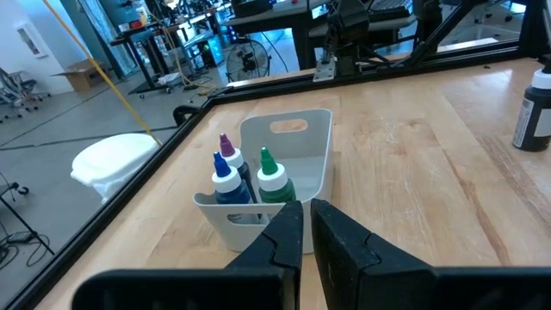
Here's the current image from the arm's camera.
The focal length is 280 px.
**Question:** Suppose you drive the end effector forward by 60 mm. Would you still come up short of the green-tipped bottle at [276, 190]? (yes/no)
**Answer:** Yes.

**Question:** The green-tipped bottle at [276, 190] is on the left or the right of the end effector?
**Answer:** Hmm, left.

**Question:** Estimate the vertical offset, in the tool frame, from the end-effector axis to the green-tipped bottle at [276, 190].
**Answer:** Go 63 mm down.

